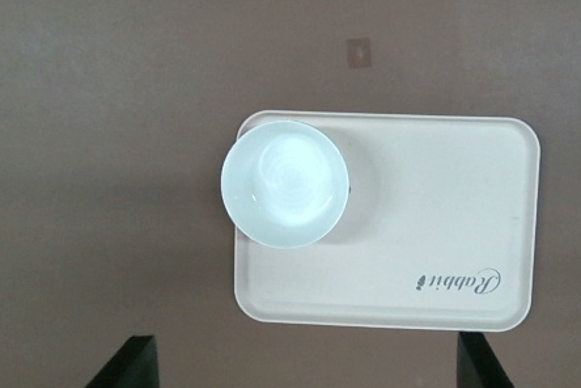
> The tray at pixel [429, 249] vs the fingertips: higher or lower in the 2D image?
The tray at pixel [429, 249] is higher in the 2D image.
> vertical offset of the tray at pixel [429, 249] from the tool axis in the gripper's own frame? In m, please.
The gripper's vertical error to the tray at pixel [429, 249], expressed in its own frame, is 0.07 m down.
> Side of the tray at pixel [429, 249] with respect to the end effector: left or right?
Relative to my fingers, the tray at pixel [429, 249] is on my right.
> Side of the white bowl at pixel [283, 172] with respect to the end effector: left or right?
Relative to my fingers, the white bowl at pixel [283, 172] is on my left.
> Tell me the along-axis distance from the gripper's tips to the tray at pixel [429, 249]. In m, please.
The tray at pixel [429, 249] lies ahead of the gripper tips, along the gripper axis, by 0.35 m.
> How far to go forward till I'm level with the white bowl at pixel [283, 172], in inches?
The axial distance from the jaws to the white bowl at pixel [283, 172] is 14 in.
